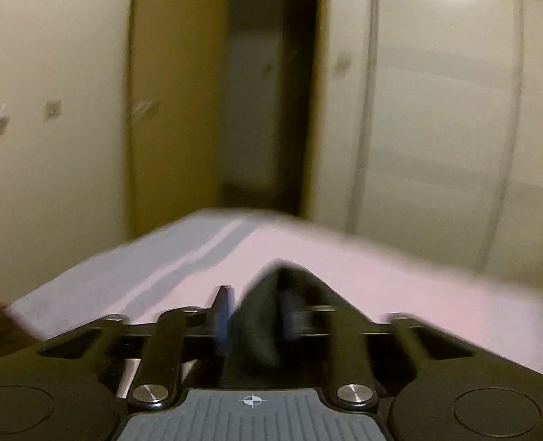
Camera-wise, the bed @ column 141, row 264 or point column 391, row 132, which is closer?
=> The bed @ column 141, row 264 is nearer.
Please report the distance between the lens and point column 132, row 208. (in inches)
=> It's 90.0 in away.
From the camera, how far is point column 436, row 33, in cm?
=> 150.2 cm.
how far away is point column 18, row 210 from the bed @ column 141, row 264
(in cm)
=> Just about 108.2 cm.
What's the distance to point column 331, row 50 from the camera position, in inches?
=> 71.6 in, roughly.
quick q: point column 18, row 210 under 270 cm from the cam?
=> Yes.
